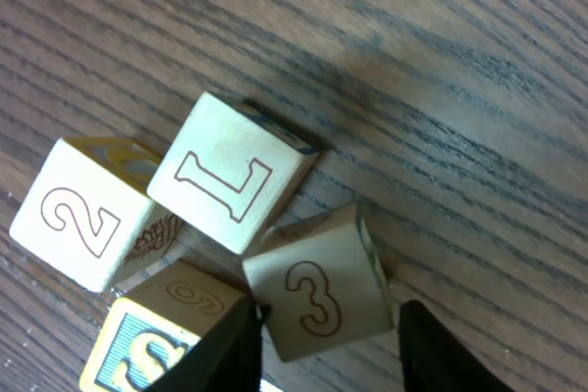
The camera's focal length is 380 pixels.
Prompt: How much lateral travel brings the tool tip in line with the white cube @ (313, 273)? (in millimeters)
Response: left by 6 millimetres

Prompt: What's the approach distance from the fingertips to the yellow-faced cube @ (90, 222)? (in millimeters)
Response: about 10 millimetres

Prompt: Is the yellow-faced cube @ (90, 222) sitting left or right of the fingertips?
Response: left

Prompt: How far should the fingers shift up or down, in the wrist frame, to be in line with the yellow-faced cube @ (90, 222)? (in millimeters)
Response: up by 22 millimetres

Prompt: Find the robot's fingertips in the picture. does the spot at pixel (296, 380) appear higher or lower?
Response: lower

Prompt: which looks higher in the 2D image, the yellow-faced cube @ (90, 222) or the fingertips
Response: the yellow-faced cube @ (90, 222)

